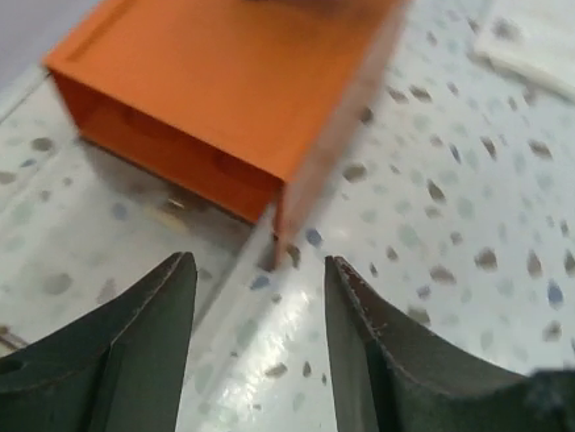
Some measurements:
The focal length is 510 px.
<question>Give me the depth of the surface at <216, 75>. [centimeters]</question>
<answer>approximately 29cm</answer>
<question>Judging by depth only, is the surface at <374, 356> nearer to the viewer than the surface at <491, 23>? Reply YES or NO.</question>
<answer>YES</answer>
<question>Estimate the true distance between the surface at <69, 149> and the surface at <374, 356>. [centimeters]</question>
<answer>approximately 42cm</answer>
<question>Is the surface at <251, 390> at a shallower depth than the surface at <69, 149>? Reply YES or NO.</question>
<answer>YES</answer>
<question>The surface at <103, 86> or the surface at <382, 173>: which one is nearer the camera?</question>
<answer>the surface at <103, 86></answer>
